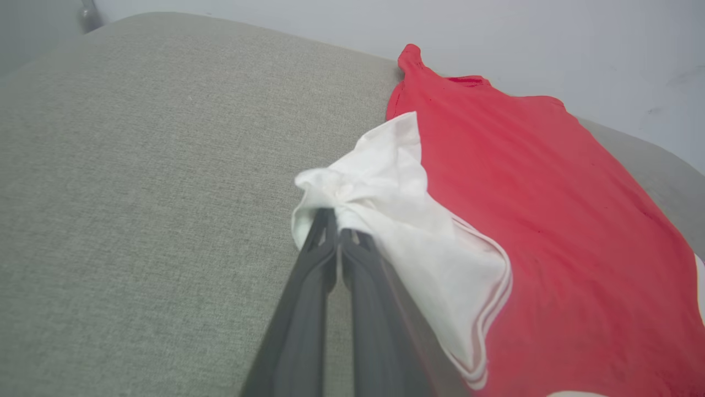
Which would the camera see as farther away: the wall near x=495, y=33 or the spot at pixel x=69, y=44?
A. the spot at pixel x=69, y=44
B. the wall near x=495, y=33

B

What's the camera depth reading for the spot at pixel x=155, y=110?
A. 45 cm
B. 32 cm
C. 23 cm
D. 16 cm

C

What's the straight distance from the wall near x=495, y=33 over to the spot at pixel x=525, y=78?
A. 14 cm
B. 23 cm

A

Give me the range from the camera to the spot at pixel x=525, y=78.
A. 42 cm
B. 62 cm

B

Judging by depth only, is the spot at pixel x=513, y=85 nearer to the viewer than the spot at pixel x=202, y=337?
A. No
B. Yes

A

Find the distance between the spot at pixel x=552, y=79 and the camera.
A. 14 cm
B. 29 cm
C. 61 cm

C

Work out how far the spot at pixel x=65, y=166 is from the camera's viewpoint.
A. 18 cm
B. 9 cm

A

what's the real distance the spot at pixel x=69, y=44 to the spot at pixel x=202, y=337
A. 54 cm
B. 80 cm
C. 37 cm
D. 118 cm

C

